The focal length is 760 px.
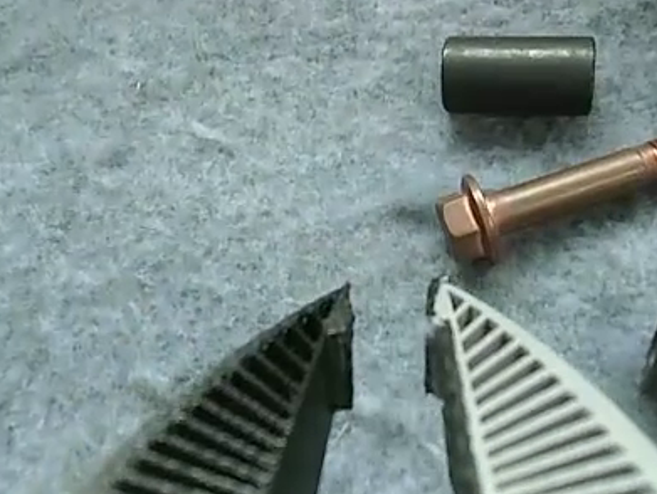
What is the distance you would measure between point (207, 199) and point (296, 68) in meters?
0.041

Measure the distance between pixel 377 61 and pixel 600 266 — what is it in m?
0.076

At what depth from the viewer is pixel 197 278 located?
18.6 cm

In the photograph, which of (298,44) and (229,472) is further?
(298,44)

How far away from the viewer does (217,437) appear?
0.091 m

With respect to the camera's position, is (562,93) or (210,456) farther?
(562,93)

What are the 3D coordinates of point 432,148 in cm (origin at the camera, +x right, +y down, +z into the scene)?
(2.5, -2.4, 18.1)

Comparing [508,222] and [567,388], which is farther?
[508,222]

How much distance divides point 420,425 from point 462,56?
82 mm

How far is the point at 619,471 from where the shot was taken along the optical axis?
90 millimetres

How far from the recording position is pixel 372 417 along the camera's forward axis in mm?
166

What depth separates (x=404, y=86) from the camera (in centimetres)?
18.8

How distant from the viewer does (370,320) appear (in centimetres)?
17.2

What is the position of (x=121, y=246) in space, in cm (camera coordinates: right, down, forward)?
(-5.1, 0.0, 19.4)

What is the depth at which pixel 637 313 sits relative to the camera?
15.8 cm

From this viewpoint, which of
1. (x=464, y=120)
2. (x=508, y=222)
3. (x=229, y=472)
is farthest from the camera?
(x=464, y=120)

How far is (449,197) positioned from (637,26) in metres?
0.067

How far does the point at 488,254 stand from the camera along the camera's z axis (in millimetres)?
161

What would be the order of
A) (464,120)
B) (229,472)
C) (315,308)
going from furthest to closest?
(464,120), (315,308), (229,472)

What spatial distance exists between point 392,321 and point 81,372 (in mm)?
74

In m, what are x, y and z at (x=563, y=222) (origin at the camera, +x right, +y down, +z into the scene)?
(0.053, -0.005, 0.167)

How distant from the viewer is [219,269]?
185 millimetres

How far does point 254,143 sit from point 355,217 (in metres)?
0.034
